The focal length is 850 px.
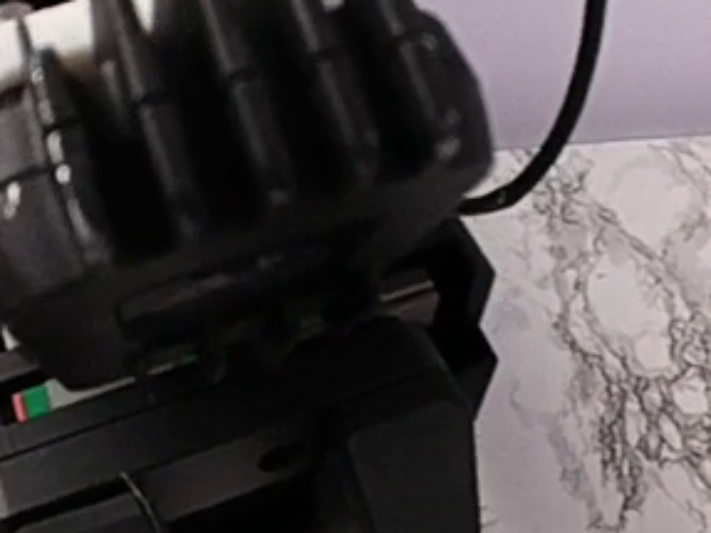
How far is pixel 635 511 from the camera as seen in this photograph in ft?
1.378

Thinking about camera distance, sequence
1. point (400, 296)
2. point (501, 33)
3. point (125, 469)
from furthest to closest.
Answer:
point (501, 33) > point (400, 296) > point (125, 469)

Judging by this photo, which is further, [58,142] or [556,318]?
[556,318]

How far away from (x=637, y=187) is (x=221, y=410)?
1.960 ft

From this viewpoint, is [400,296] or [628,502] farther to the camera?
[628,502]

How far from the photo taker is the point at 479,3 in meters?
0.683

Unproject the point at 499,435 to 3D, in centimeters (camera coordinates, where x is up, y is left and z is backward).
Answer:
(-9.3, -8.0, -46.5)

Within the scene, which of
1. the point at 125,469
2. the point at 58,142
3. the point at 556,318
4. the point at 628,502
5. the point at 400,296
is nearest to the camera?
the point at 58,142

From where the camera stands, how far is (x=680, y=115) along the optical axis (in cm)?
78.3

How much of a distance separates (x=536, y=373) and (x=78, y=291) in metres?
0.476

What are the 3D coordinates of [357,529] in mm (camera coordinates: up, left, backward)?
(-36, 0, -114)

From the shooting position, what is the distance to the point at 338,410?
0.116 metres

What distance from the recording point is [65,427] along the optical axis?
0.110m

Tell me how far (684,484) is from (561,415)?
82 millimetres

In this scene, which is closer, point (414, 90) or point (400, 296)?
point (414, 90)

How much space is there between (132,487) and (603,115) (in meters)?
0.732

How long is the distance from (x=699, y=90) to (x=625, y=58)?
0.095 metres

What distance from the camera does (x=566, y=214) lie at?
2.060 feet

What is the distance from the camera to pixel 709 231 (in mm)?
607

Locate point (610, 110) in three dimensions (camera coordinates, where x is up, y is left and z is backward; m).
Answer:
(0.148, -0.237, -0.769)

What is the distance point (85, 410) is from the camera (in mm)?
112

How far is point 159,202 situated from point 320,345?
0.079 metres

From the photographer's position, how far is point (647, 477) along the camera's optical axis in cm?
43.7
